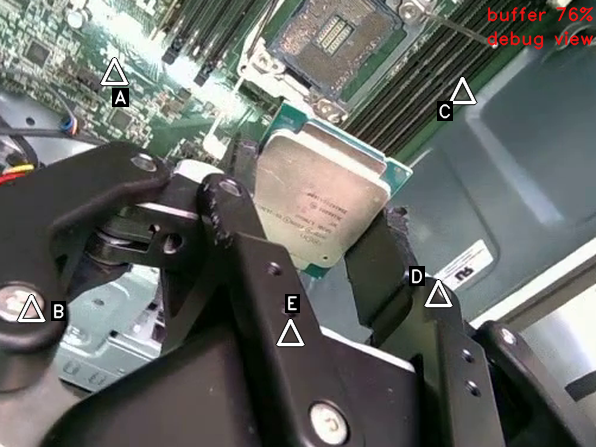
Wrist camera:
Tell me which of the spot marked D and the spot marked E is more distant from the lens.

spot marked D

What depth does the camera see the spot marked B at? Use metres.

0.060

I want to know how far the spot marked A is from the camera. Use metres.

0.275

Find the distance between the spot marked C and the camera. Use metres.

0.287

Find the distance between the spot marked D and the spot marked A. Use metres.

0.238

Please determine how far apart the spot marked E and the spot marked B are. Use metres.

0.037

